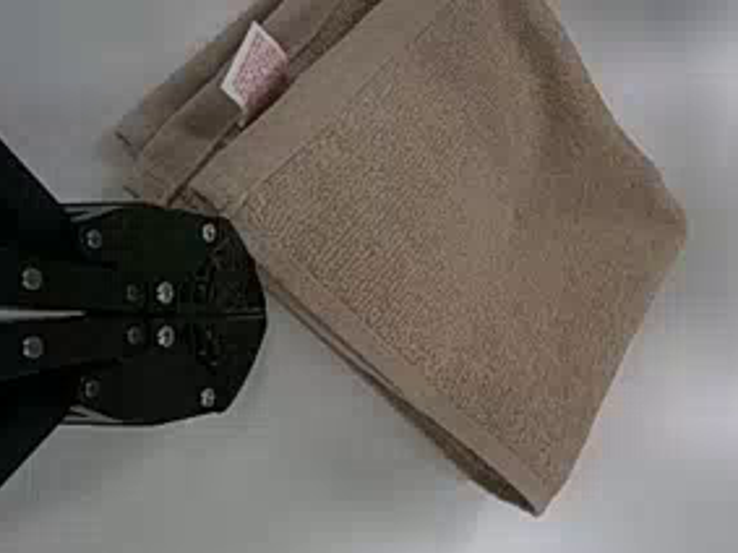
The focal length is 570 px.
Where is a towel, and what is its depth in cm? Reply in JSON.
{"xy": [481, 223], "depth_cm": 25.9}
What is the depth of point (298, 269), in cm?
20.5
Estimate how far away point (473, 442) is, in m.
0.247
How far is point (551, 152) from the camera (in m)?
0.287
